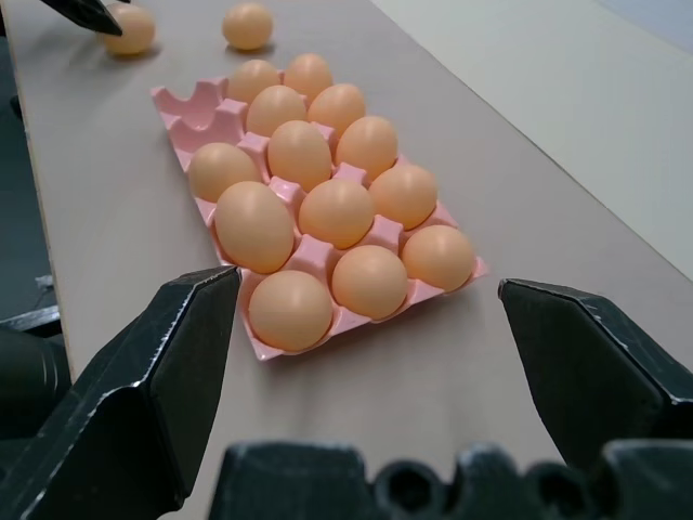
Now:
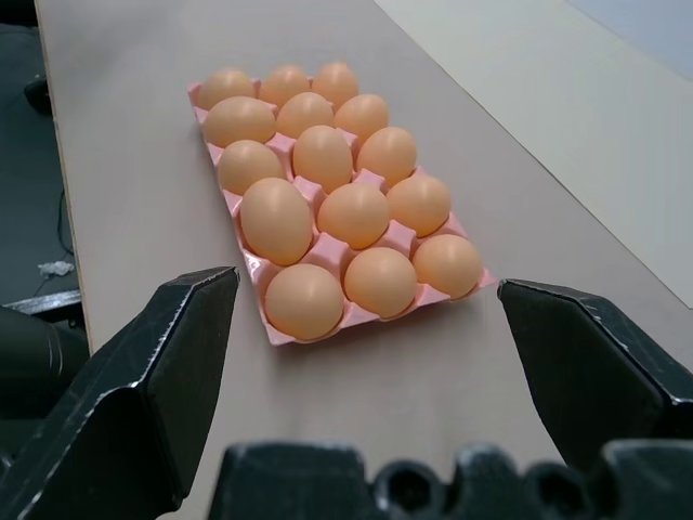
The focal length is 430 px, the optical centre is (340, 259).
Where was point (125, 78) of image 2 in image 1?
[86, 87]
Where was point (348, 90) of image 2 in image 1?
[321, 81]
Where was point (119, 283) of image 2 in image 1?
[94, 306]
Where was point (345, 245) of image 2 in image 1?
[330, 246]
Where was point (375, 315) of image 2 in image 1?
[367, 318]
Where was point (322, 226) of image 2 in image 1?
[303, 228]
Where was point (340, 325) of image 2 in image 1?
[330, 332]
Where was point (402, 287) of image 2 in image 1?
[392, 286]
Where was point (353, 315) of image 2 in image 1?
[343, 320]
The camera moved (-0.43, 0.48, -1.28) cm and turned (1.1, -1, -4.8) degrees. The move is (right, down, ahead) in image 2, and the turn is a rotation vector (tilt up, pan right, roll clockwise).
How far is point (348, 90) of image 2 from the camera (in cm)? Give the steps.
Match in image 1: (321, 81)
Lens distortion: small
Corrected for the turn = (321, 81) rotated by (-1.1, 1, 4.8) degrees = (343, 90)
Disparity in x = 343 − 348 = -5 px, too small to triangulate
Depth ≈ 34.6 cm
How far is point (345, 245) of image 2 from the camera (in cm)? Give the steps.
Match in image 1: (330, 246)
Lens distortion: small
Corrected for the turn = (330, 246) rotated by (-1.1, 1, 4.8) degrees = (338, 254)
Disparity in y = 254 − 245 = 9 px, too small to triangulate
Depth ≈ 24.2 cm
